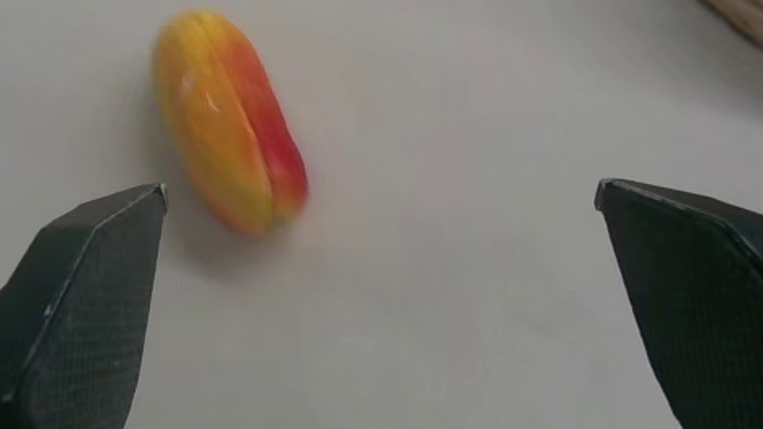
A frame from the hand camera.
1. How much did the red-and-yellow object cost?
Can't tell from the photo.
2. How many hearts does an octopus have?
An octopus has three hearts.
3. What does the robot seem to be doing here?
It seems to be reaching with its open gripper to pick up something from a pale surface.
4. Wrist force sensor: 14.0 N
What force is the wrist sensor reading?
The wrist force sensor reads 14.0 N.
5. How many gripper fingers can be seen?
Two gripper fingers can be seen.
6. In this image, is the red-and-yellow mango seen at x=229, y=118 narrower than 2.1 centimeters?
No.
